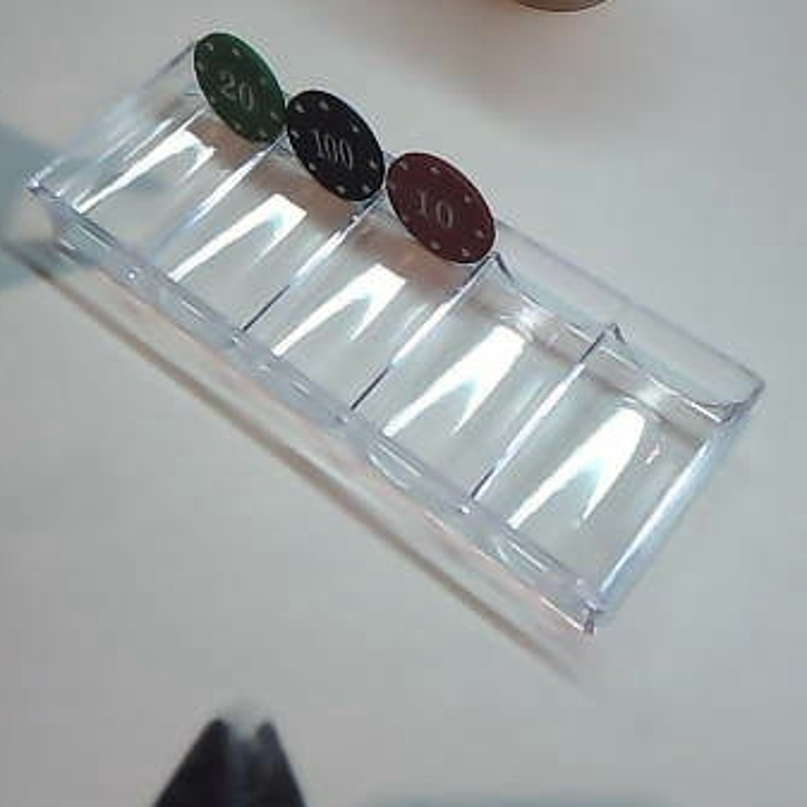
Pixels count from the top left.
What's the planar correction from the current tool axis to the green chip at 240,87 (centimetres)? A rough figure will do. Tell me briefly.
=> Shift 3 cm to the left and 4 cm down.
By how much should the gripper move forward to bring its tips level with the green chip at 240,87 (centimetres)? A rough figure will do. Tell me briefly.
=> 27 cm more.
